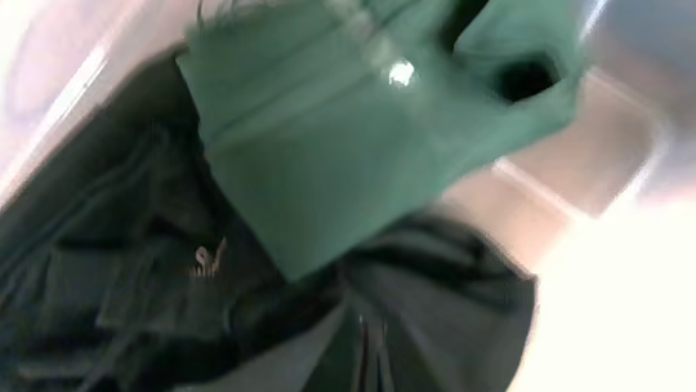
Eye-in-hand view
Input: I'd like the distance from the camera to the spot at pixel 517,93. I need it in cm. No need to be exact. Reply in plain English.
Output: The spot at pixel 517,93 lies at roughly 19 cm from the camera.
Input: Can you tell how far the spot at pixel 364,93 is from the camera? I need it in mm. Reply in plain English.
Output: Seen from the camera, the spot at pixel 364,93 lies at a depth of 191 mm.
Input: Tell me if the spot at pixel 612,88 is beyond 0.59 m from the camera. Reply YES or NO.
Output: NO
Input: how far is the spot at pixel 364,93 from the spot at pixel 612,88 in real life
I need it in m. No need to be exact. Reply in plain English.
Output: Taking depth into account, the spot at pixel 612,88 and the spot at pixel 364,93 are 0.16 m apart.
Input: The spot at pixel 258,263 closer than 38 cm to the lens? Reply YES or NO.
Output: YES
